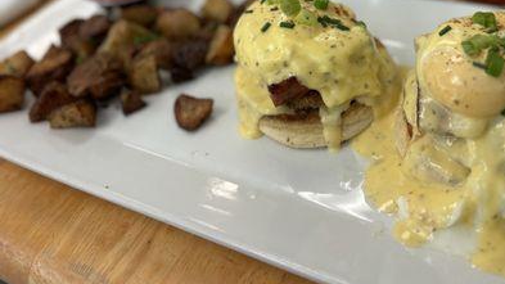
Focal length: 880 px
- How much jaw opening does the roasted potato cube at (125, 39) require? Use inches. Number only.
= 1.0
- Report the depth value at the bacon slice. Use inches. Number only.
= 18.6
- Camera distance of the roasted potato cube at (125, 39)? Use inches. Number only.
= 21.6
- camera to the eggs benedict at (486, 145) distance pls
Use inches. Number only.
= 16.7
